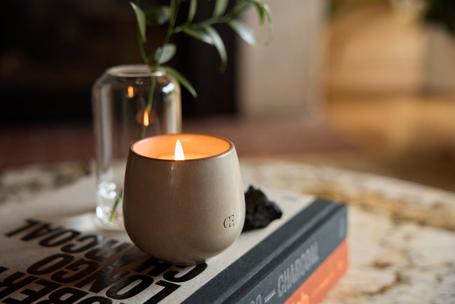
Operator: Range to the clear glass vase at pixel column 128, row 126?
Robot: 65.8 centimetres
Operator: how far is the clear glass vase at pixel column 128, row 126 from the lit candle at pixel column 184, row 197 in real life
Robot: 16.8 centimetres
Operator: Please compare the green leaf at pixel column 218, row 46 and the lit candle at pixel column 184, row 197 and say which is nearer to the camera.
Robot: the lit candle
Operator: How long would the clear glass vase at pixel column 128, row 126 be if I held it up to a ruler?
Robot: 14.4 centimetres
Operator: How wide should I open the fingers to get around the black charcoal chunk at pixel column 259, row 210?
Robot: 3.7 centimetres
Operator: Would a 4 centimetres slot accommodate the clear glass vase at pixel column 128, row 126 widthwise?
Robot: no
